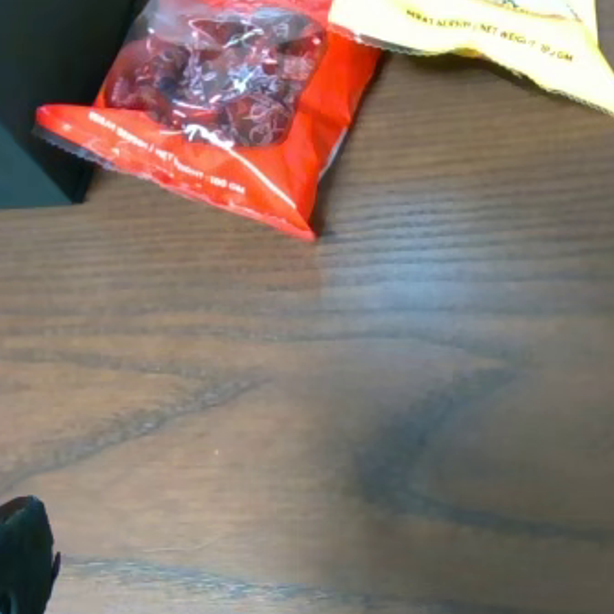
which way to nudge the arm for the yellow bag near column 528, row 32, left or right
Right.
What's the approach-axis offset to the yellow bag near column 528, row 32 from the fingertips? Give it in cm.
16.2 centimeters.
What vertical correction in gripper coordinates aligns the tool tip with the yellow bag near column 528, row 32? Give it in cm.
Up 7.8 centimeters.
